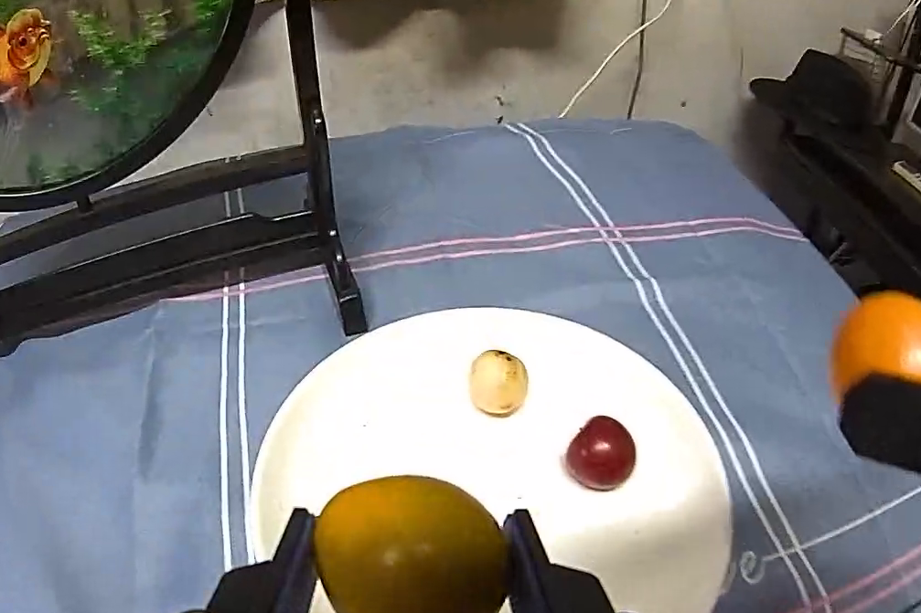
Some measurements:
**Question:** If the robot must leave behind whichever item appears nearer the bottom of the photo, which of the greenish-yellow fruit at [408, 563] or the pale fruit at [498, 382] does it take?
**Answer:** the pale fruit

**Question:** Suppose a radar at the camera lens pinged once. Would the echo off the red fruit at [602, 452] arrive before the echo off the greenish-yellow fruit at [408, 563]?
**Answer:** no

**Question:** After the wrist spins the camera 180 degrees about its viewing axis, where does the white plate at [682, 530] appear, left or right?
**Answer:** left

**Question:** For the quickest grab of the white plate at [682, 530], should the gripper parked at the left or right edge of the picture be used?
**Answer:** right

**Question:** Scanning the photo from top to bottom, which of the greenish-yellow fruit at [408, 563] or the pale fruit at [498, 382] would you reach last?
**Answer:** the greenish-yellow fruit

